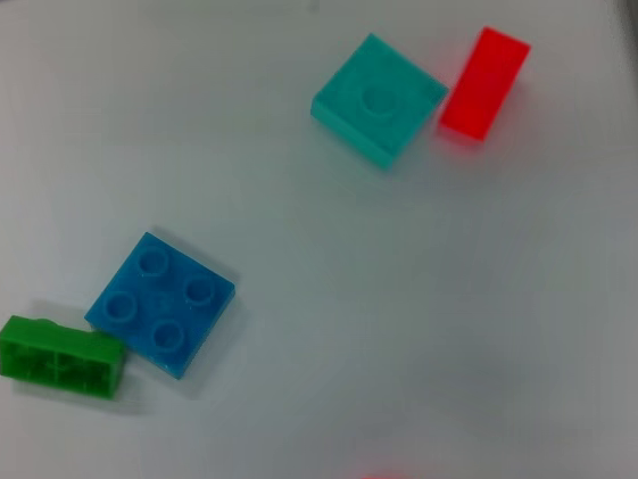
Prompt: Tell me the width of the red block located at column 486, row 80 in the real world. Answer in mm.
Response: 15 millimetres

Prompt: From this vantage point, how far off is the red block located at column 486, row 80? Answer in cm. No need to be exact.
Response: 21 centimetres

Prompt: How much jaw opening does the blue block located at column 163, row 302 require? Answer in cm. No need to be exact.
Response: 3 centimetres

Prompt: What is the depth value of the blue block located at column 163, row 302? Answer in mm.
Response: 193 millimetres

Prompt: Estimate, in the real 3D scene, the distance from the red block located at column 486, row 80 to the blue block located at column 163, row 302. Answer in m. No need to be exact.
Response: 0.12 metres

